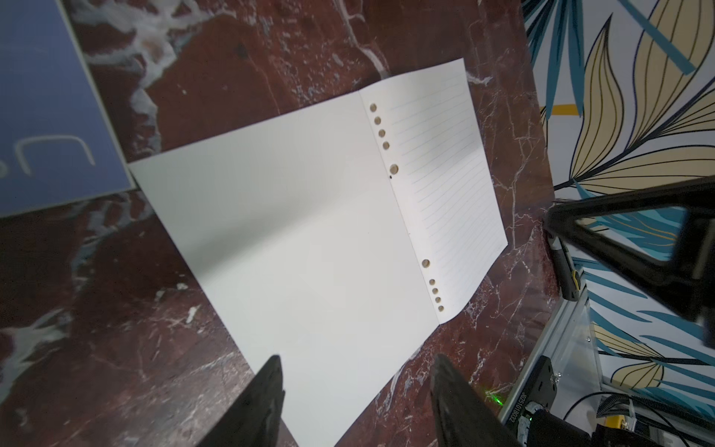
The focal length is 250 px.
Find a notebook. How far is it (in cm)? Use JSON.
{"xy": [329, 213], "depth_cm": 18.1}
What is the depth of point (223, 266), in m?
0.143
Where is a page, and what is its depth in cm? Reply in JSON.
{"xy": [418, 106], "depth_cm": 23.0}
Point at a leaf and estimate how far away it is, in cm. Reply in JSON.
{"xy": [601, 124], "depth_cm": 39.0}
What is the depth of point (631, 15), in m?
0.326
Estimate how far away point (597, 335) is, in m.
0.534
